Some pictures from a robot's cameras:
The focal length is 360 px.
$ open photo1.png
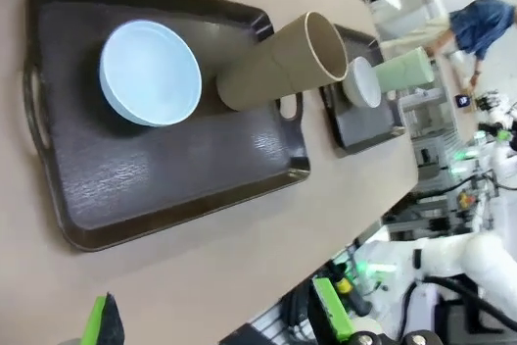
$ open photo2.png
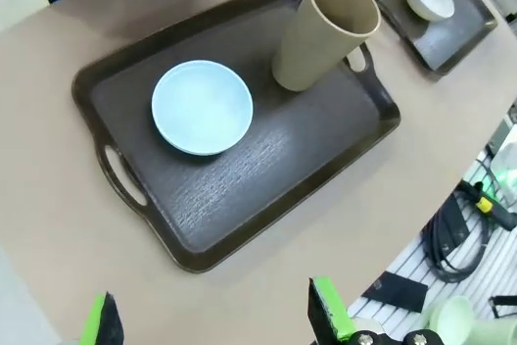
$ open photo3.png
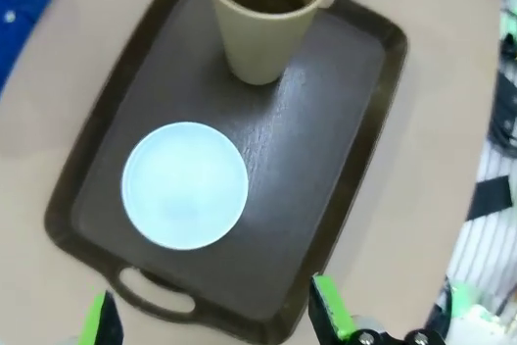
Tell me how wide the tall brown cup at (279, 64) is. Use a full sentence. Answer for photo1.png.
The breadth of the tall brown cup at (279, 64) is about 7.2 cm.

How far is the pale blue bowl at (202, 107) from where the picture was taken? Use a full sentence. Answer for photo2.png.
The depth of the pale blue bowl at (202, 107) is 41.8 cm.

